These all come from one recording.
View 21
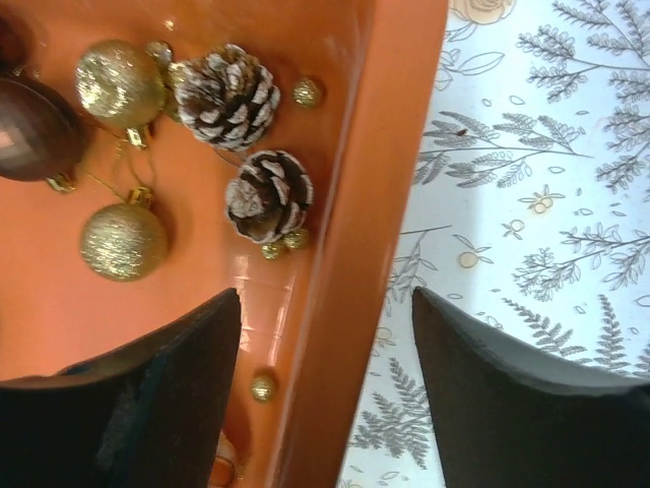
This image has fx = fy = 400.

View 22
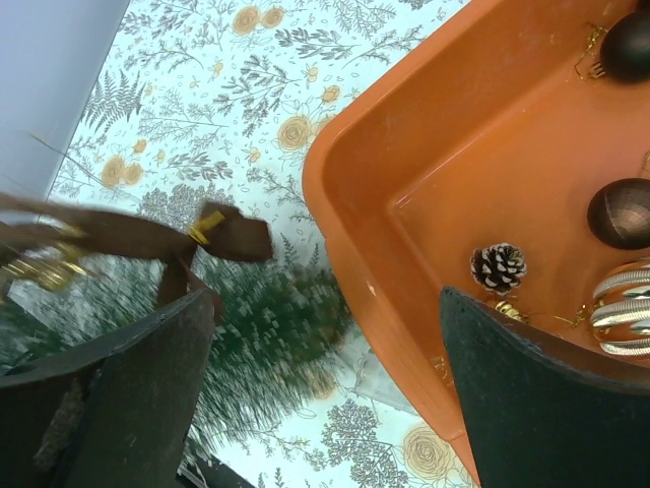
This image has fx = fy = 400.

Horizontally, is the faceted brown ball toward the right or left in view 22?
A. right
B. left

A

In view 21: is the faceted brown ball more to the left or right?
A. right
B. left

B

